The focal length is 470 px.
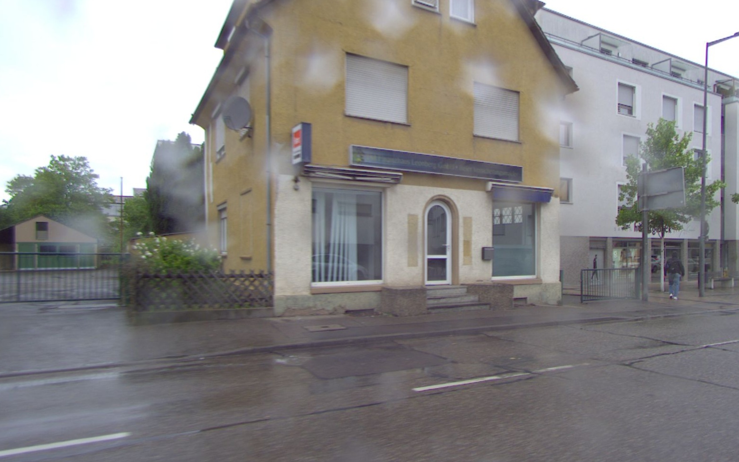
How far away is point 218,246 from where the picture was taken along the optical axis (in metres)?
17.0

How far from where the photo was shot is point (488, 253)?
13010mm

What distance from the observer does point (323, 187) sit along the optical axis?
1136 cm

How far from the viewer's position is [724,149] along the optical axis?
34.8 m

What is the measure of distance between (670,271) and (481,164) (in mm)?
10050

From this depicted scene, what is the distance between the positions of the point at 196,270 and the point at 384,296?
4196 mm

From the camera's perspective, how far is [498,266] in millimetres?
13269

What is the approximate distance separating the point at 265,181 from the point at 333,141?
182 centimetres

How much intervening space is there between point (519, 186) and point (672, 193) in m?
6.06

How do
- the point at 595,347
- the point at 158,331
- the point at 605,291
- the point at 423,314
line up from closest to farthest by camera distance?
the point at 595,347
the point at 158,331
the point at 423,314
the point at 605,291

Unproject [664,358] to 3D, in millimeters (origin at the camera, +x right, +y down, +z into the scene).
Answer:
(4429, 1837, 6695)

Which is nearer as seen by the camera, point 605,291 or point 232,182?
point 232,182

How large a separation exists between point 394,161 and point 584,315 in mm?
6001

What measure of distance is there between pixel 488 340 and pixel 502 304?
102cm

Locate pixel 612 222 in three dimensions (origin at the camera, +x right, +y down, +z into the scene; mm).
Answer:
(14820, -474, 27647)

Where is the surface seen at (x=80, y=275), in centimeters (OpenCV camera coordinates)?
(-686, 104, 1156)

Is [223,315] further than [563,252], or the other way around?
[563,252]

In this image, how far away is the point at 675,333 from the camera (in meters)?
8.86

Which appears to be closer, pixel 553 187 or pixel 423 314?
pixel 423 314

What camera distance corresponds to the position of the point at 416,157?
474 inches

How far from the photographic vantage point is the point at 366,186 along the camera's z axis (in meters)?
11.6

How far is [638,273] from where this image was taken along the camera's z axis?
1607 centimetres

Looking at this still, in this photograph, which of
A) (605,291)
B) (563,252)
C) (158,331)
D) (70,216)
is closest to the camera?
(158,331)
